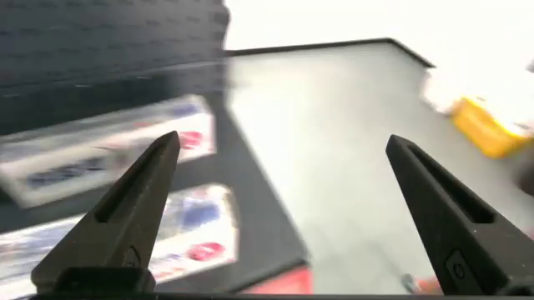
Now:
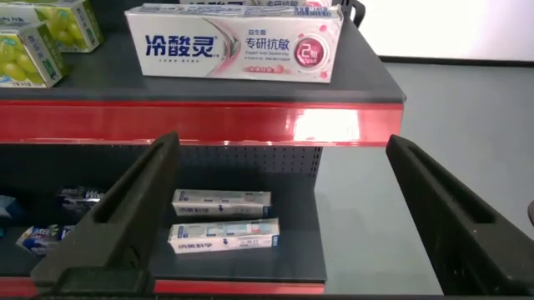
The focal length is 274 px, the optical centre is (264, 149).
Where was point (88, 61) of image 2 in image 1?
out of view
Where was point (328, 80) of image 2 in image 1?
[237, 260]
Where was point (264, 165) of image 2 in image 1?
hidden
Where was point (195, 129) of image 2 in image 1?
out of view
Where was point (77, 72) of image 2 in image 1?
out of view
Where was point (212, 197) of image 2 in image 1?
out of view
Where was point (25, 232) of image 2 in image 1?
out of view
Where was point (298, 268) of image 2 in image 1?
out of view
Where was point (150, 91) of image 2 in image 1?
out of view
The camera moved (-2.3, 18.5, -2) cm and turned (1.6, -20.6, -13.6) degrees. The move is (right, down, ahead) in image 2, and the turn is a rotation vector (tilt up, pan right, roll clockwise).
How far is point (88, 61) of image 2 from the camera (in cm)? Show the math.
Same point in image 1: out of view, so can't triangulate
Depth ≈ 30.6 cm
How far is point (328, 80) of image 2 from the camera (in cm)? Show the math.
Same point in image 1: (237, 260)
Lens distortion: small
With the camera's turn undone = (237, 260) rotated by (-1.6, 20.6, 13.6) degrees = (309, 273)
Parallax in y = 273 - 80 = 193 px
Pixels from centre = 273 - 149 = 124 px
Depth = (focal length · move down - pixels from centre · move ahead) / parallax = (274 · 18.5 - 124 · (-2)) / 193 = (5069 - (-248)) / 193 = 5317 / 193 = 27.5 cm
